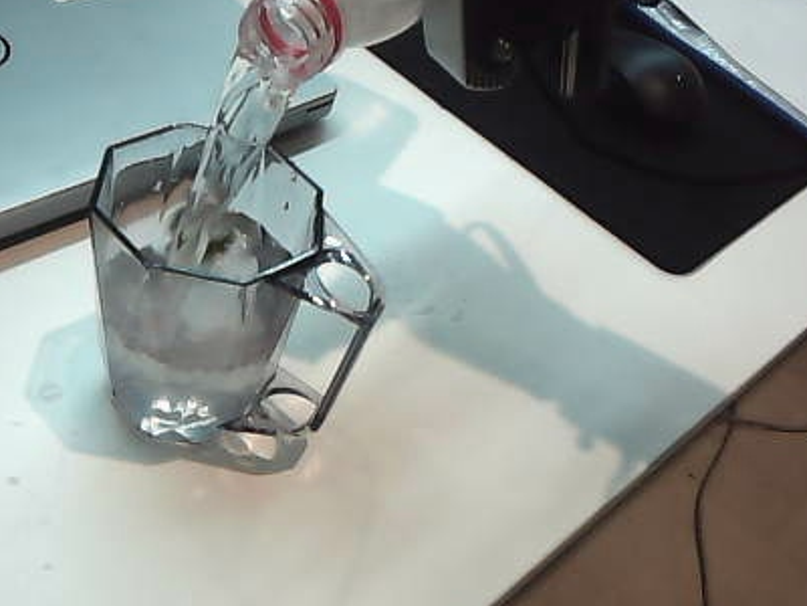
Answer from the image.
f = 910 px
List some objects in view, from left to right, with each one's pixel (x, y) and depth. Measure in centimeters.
- clear glass mug: [192, 352]; 32.3 cm
- black computer mouse: [650, 81]; 55.7 cm

